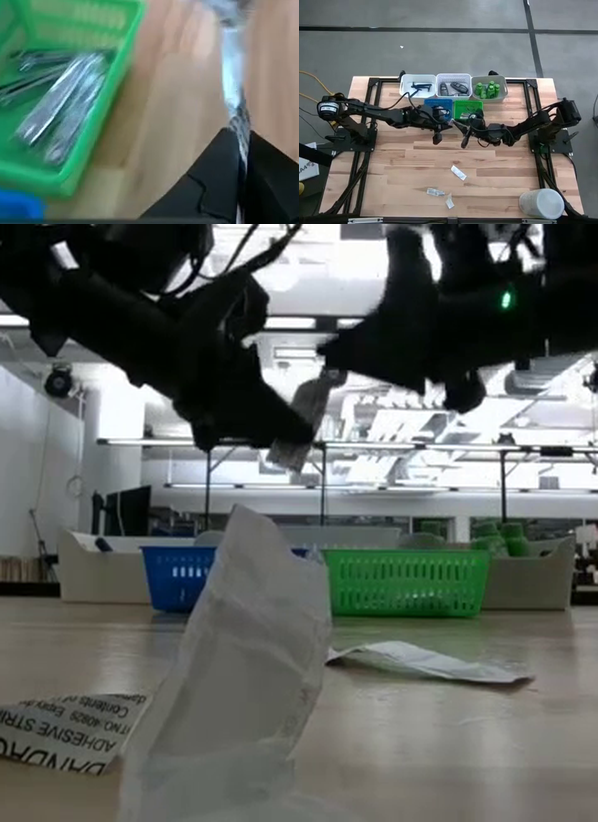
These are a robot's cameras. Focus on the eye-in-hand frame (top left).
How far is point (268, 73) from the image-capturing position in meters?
0.304

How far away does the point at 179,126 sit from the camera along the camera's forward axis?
0.274 m

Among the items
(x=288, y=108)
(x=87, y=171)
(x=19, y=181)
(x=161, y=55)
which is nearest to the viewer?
(x=19, y=181)

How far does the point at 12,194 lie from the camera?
0.182m

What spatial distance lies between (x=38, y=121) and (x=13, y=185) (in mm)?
61

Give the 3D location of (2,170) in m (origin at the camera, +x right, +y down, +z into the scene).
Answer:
(-0.071, 0.028, 0.192)

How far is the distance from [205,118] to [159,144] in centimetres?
4.3

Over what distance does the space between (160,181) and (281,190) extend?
7.26 inches

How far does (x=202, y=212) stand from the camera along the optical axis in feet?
0.200

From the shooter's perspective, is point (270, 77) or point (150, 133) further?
point (270, 77)

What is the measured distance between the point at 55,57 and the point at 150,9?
0.367 feet

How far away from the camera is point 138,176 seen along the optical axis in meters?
0.250

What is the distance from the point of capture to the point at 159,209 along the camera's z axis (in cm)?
6.3

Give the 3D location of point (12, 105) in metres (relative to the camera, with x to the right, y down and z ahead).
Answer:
(-0.098, -0.005, 0.278)

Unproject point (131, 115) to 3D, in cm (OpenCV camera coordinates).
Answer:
(-1.2, 0.2, 28.0)

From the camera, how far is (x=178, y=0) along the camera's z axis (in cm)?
36.4

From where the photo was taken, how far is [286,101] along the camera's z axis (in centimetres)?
28.7

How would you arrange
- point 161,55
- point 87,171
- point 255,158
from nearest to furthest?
1. point 255,158
2. point 87,171
3. point 161,55

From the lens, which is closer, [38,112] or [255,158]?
[255,158]

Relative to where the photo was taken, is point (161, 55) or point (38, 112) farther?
point (161, 55)

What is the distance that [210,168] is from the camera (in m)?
0.078

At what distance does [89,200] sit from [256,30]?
0.719 ft

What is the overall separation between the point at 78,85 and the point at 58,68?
2.8cm
